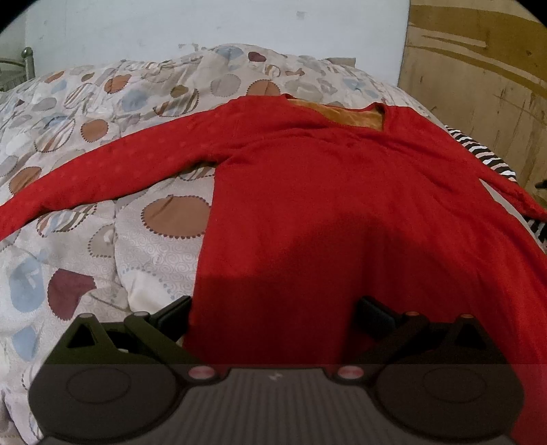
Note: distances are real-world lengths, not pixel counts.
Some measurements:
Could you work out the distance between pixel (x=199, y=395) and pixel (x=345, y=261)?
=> 132 millimetres
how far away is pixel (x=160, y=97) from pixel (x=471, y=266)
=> 517 millimetres
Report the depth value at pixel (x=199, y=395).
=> 48 millimetres
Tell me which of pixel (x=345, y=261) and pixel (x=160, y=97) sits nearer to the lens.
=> pixel (x=345, y=261)
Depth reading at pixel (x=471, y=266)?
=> 165 millimetres
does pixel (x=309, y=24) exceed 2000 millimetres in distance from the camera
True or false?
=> false
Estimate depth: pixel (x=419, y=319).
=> 88 millimetres
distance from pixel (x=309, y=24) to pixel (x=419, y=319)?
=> 1408 millimetres
